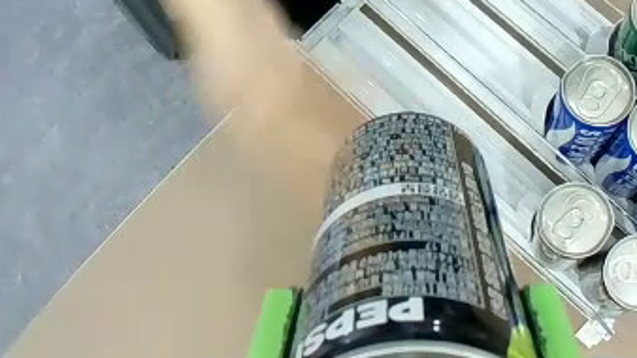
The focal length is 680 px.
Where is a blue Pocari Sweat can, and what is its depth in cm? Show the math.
Location: (594, 98)
Edges: (562, 82), (615, 130)
Span in pixels = sqrt((615 - 562)**2 + (130 - 82)**2) = 72 px
Actual span ~ 4.9 cm
Depth = focal length * actual span / span in pixels = 680 * 4.9 / 72 = 46.3 cm
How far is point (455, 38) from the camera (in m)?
0.616
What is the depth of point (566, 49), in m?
0.604
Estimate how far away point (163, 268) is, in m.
0.584
